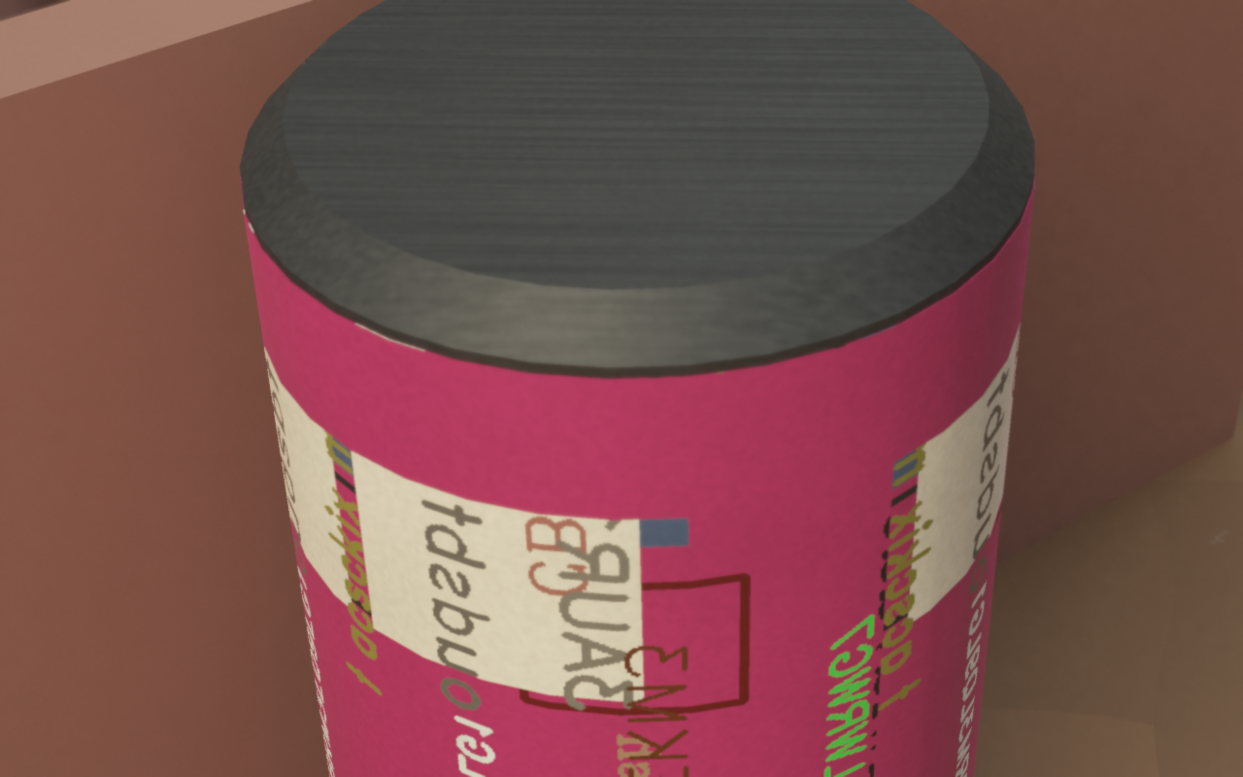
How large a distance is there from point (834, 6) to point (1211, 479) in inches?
6.39

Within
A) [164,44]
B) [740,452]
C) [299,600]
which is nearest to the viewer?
[740,452]

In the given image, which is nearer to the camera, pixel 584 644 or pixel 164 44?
pixel 584 644

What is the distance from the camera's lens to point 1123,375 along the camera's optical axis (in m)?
0.31

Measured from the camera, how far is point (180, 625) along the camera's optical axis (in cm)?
22.5

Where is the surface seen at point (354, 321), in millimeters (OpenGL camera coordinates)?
(-20, 5, -160)

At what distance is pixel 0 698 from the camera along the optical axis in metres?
0.22

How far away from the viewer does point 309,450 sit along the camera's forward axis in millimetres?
176

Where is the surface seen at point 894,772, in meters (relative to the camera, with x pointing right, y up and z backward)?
(0.024, -0.034, -0.189)

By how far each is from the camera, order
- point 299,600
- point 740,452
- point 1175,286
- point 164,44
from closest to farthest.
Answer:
1. point 740,452
2. point 164,44
3. point 299,600
4. point 1175,286

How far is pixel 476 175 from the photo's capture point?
6.59 inches

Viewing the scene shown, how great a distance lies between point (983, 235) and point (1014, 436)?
0.14 m

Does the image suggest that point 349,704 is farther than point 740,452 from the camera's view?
Yes

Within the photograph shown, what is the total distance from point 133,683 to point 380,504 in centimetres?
6.7

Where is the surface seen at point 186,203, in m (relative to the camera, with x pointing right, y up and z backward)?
(-0.041, 0.017, -0.200)

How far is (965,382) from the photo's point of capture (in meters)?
0.17

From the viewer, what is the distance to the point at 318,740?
0.25m

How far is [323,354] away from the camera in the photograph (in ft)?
0.54

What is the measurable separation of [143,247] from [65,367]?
0.01 m

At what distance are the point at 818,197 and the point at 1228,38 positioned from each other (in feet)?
0.46

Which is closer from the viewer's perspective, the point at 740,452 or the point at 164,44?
the point at 740,452

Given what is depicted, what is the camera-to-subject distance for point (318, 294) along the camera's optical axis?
0.16 m

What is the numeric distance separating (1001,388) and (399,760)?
6.2 centimetres
